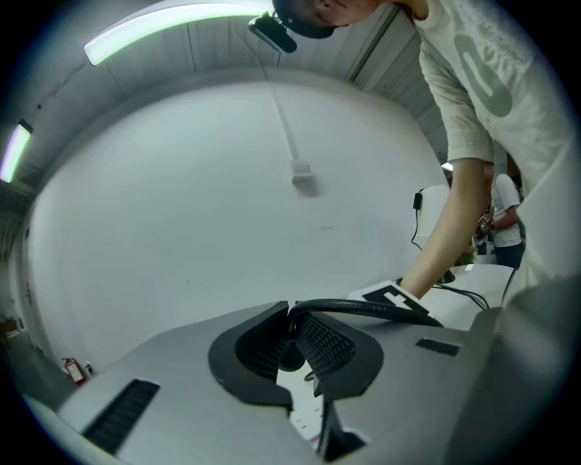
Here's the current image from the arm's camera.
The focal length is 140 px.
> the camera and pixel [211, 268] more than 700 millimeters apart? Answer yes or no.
no
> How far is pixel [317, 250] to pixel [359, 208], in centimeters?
I get 30.6 centimeters.
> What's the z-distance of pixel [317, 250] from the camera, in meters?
It's about 0.544 meters away.
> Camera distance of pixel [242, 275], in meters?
0.471 meters, roughly.
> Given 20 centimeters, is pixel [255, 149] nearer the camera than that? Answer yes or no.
no
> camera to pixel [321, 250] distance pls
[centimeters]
About 54.9 centimeters from the camera.
